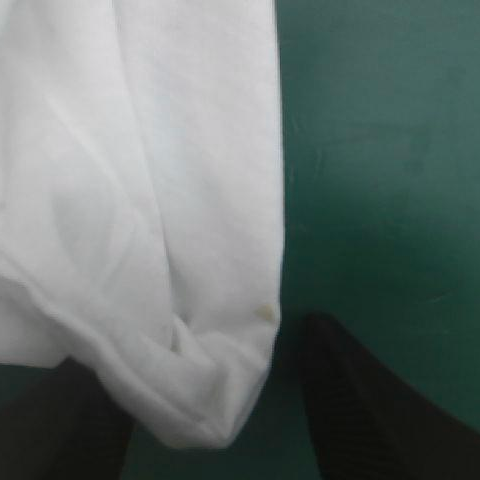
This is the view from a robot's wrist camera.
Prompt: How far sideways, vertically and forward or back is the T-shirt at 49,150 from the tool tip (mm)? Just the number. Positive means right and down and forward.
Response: (-35, -51, -6)

